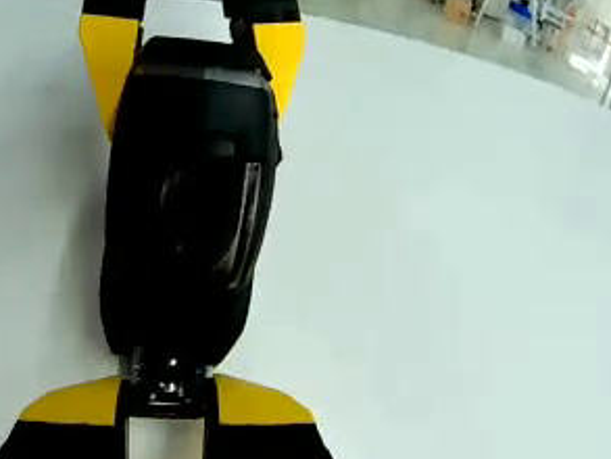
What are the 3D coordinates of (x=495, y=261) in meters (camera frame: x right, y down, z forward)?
(0.108, 0.021, 0.233)

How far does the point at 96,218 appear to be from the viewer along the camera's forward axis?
17.9cm

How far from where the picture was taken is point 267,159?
117 mm

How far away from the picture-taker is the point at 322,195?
0.231m

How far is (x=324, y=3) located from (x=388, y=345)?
3.309 meters

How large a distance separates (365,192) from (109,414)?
0.186 meters

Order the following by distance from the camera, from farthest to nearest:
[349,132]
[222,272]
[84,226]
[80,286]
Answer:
[349,132] > [84,226] > [80,286] > [222,272]

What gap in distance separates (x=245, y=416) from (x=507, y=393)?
0.137m

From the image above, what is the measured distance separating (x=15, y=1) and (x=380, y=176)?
40.3 cm

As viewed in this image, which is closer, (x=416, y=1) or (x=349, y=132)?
(x=349, y=132)

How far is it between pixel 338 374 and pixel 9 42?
0.339 m

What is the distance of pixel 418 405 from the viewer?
0.159 metres

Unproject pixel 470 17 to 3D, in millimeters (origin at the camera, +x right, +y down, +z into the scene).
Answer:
(1781, -1949, 3853)

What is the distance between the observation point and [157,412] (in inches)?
4.53

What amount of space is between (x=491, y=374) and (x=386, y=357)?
54 millimetres

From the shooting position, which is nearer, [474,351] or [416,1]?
[474,351]

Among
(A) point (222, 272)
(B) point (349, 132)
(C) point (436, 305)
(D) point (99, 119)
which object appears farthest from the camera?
(B) point (349, 132)

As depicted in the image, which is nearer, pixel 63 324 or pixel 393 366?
pixel 63 324

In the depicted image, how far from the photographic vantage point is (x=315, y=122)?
286 mm

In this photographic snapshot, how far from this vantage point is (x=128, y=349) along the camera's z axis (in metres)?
0.126

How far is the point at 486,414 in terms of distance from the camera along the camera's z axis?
0.164 m

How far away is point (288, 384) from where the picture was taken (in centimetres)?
15.1

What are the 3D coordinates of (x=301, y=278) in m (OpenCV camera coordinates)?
(-0.001, 0.021, 0.187)
